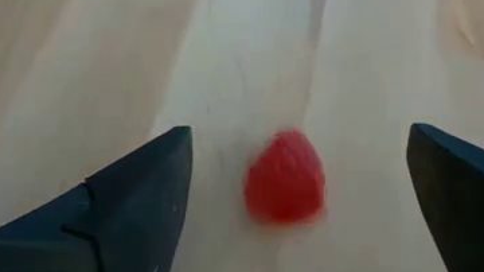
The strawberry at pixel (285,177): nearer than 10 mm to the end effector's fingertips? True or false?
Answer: false
